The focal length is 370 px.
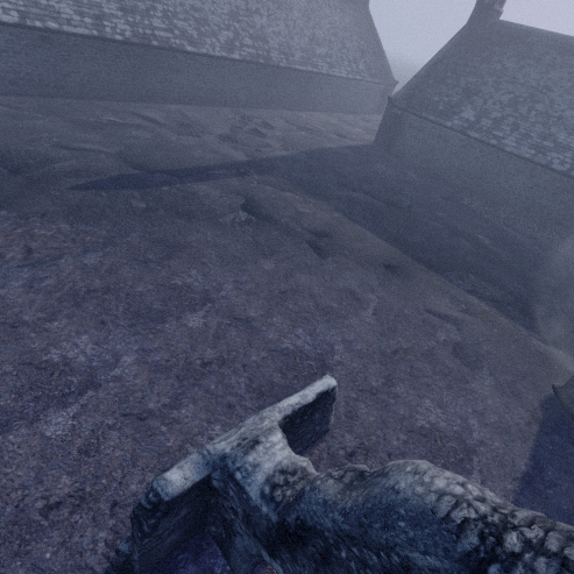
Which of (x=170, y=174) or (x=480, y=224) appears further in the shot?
(x=480, y=224)

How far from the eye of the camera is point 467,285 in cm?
1317

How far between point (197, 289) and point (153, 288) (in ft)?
3.48

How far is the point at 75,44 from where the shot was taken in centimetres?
1838

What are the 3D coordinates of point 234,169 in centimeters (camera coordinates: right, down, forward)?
(-234, -529, 1674)

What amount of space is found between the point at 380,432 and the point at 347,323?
10.4 ft

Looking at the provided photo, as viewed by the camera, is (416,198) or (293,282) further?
(416,198)

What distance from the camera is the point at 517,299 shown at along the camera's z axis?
521 inches

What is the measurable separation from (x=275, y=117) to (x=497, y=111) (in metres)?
14.4

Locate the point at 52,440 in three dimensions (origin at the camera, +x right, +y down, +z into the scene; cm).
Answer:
(-365, 240, 588)

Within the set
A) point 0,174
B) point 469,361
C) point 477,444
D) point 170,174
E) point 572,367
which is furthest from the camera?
point 170,174

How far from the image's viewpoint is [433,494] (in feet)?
8.88

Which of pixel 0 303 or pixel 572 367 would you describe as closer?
pixel 0 303

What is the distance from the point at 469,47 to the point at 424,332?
964 inches

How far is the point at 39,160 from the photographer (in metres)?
13.1

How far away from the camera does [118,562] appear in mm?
4551

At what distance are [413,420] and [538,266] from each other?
40.7ft

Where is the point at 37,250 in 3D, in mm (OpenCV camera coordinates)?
(-6169, -898, 9322)

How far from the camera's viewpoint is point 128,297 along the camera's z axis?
8.77 meters

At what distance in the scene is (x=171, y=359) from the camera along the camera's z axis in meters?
7.64

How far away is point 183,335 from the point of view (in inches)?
323

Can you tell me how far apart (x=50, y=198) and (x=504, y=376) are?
45.5ft

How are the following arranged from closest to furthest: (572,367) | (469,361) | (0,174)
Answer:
(469,361)
(572,367)
(0,174)
